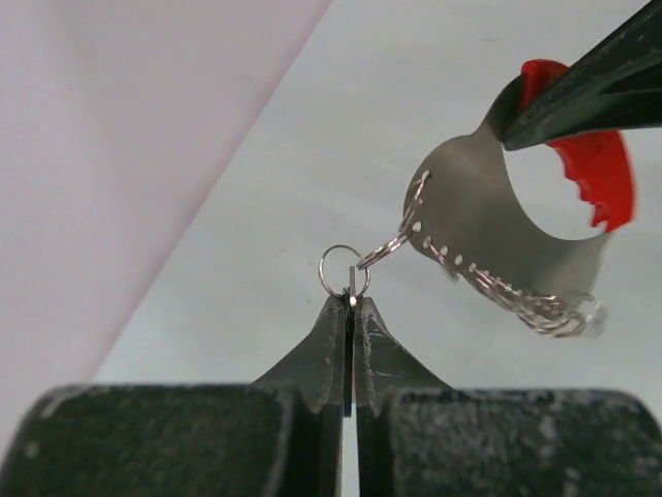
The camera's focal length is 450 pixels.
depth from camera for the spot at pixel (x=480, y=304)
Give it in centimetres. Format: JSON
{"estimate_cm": 40}

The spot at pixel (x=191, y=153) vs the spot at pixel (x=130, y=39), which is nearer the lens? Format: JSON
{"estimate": "spot at pixel (x=130, y=39)"}

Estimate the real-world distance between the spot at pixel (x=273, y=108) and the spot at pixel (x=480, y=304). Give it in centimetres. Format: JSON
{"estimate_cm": 45}

